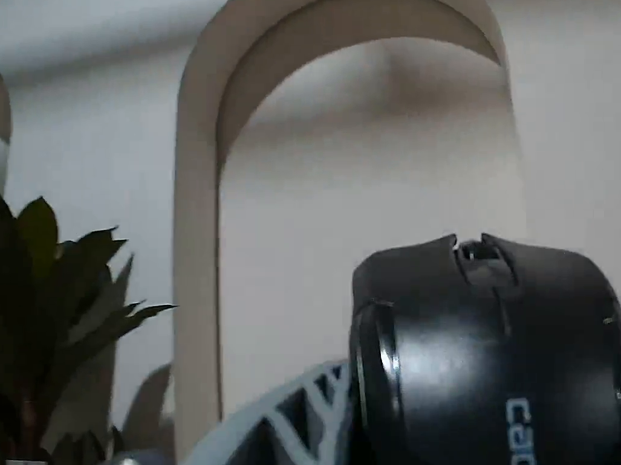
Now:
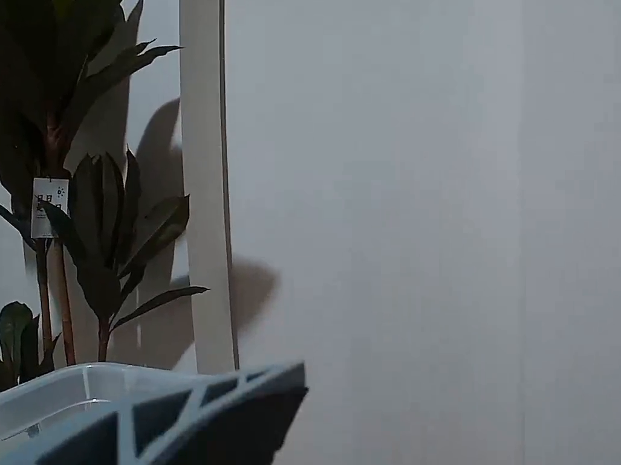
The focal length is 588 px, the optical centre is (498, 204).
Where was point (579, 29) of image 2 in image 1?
[597, 240]
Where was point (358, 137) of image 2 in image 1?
hidden
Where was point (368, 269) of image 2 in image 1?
out of view
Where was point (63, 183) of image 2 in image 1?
out of view
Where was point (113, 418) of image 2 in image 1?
on the gripper
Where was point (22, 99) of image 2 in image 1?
out of view
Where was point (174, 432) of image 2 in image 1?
on the gripper
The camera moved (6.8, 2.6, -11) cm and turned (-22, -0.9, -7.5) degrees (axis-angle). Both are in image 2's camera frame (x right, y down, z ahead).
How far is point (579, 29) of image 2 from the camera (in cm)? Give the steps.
Same point in image 1: (597, 240)
Lens distortion: small
Without the rotation = (597, 240) rotated by (22, 0.9, 7.5) degrees = (621, 22)
Shift in x = 621 - 579 = 42 px
Pixels from centre = 621 - 498 = 123 px
Depth = (focal length * move right - pixels from centre * move ahead) / shift = (588 * 6.8 - 123 * (-11)) / 42 = (3998.4 - (-1353)) / 42 = 5351.4 / 42 = 127.4 cm
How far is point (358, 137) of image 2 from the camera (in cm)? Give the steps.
Same point in image 1: hidden, so can't triangulate
Estimated depth ~ 151.1 cm
